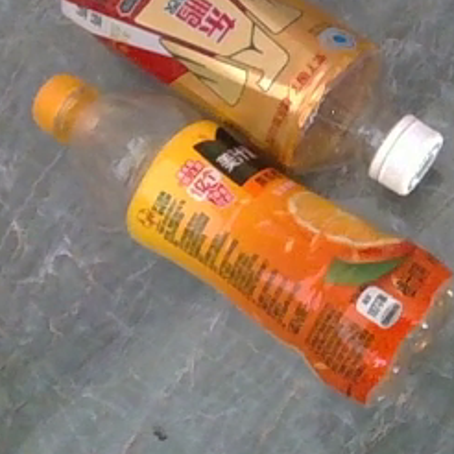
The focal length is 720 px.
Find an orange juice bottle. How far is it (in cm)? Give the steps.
Pixel: (277, 259)
Edges: (192, 273), (269, 165)
Size in the image = sqrt((269 - 192)^2 + (273 - 165)^2) = 133 px
Actual size ≈ 5.5 cm
Distance from the camera = focal length * actual size / size in the image = 720 * 5.5 / 133 = 29.8 cm
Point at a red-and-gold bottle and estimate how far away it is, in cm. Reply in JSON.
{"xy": [211, 35], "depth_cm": 30.1}
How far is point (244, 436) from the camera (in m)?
0.32
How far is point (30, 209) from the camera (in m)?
0.38
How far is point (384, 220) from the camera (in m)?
0.33
